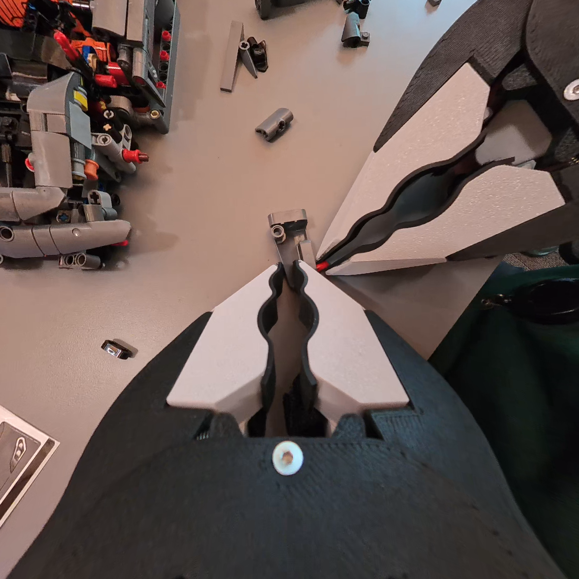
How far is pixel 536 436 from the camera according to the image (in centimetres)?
11.8

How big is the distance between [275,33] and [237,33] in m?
0.031

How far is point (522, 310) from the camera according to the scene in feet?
0.474

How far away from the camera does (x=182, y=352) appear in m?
0.077

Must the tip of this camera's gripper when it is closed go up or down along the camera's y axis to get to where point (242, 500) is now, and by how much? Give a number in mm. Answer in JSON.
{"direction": "down", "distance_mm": 53}

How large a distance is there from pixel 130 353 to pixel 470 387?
198 millimetres

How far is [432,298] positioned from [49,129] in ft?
0.734

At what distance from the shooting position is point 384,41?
0.621 ft

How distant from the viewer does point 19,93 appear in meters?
0.119

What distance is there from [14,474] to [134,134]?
20.6 centimetres

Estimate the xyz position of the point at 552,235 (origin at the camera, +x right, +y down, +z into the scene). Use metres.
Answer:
(0.099, -0.020, 0.092)

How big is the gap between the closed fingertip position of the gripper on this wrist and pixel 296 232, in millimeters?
22

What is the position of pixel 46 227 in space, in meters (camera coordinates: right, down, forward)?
(-0.121, -0.031, 0.122)

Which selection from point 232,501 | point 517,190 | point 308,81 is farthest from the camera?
point 308,81

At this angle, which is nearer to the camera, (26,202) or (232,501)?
(232,501)

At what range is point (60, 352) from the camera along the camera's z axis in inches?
5.43

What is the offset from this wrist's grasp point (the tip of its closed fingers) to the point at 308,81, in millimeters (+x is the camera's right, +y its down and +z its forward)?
(14, -138, 27)

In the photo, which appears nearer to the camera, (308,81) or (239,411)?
(239,411)

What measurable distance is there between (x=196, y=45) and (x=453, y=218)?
0.701ft

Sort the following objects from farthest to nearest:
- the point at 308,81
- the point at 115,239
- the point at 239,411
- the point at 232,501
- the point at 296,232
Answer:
the point at 308,81 > the point at 296,232 > the point at 115,239 > the point at 239,411 > the point at 232,501

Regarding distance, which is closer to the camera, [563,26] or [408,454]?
[408,454]

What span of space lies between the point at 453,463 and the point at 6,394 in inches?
8.13

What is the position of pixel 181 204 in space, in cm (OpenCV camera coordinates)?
(-7.0, -5.5, 15.7)

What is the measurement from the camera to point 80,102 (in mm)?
120

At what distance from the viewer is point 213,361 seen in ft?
0.244

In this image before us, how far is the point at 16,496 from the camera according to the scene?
0.125 m

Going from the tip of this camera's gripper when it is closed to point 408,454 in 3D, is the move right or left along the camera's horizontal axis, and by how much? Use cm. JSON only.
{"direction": "right", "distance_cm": 2.4}
